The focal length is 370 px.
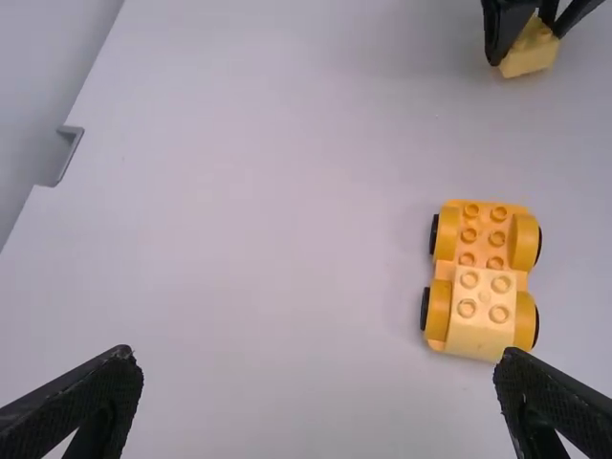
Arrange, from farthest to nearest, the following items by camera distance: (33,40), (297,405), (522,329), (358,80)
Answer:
1. (33,40)
2. (358,80)
3. (297,405)
4. (522,329)

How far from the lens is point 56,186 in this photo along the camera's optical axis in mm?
351

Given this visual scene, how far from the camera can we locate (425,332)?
215 mm

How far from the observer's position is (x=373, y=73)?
308mm

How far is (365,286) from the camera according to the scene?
25.4 cm

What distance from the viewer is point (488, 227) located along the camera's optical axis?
22.7 centimetres

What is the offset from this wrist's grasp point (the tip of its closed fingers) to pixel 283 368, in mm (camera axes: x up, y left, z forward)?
(-56, 21, 154)

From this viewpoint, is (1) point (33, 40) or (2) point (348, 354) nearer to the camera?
(2) point (348, 354)

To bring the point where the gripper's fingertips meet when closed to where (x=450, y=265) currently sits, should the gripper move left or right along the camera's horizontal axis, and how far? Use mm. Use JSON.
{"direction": "right", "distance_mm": 82}

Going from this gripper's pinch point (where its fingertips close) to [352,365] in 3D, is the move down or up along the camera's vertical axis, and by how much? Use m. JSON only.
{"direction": "down", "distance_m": 0.051}

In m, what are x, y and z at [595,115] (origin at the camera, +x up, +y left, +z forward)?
(0.081, -0.194, 0.255)

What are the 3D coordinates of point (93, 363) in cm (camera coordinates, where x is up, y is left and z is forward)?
(-2.8, 4.7, 7.9)

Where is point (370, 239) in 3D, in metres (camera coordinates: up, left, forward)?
(-0.004, -0.040, 0.263)

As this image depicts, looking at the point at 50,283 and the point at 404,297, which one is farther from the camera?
the point at 50,283

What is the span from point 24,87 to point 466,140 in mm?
409

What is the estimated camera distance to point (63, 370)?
0.28 meters

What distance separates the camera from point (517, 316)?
0.20 meters

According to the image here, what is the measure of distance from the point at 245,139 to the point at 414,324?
0.20m

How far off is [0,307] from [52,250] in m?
0.06

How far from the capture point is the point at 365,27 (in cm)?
32.5

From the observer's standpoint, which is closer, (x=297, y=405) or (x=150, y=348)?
(x=297, y=405)

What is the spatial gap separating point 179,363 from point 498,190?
0.25 meters

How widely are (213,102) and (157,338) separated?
208mm

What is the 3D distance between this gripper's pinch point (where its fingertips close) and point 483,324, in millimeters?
135

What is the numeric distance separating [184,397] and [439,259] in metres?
0.20

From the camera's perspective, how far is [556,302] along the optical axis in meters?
0.22

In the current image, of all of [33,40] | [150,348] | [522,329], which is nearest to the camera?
[522,329]
